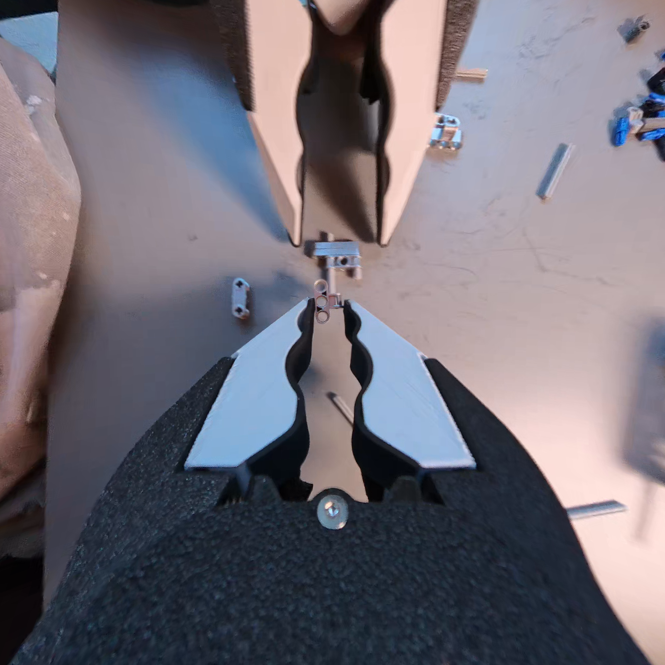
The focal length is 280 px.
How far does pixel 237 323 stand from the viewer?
17.3cm

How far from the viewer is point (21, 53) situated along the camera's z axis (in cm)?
18.5

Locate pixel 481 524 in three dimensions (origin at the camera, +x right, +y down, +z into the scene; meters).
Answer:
(0.027, 0.034, 0.050)

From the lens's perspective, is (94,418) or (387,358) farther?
(94,418)

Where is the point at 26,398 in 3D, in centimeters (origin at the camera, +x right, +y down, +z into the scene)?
(-17.8, 3.9, 16.2)

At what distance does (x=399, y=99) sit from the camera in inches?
4.81

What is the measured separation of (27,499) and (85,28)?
322 millimetres

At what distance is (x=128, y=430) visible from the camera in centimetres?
16.7

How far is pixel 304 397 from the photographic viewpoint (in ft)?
0.551

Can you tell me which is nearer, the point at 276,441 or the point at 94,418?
the point at 276,441

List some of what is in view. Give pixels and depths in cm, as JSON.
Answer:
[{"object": "assembly", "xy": [336, 251], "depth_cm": 16.9}, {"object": "small grey two-hole connector", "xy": [240, 296], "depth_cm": 16.7}]

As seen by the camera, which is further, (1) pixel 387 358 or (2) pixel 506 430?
(1) pixel 387 358

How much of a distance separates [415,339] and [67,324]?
0.215 meters

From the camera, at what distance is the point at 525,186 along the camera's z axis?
0.179 meters

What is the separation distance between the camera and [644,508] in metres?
0.160

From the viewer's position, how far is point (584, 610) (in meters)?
0.044

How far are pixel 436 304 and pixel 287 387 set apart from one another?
123mm

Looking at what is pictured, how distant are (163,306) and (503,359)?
0.212 meters
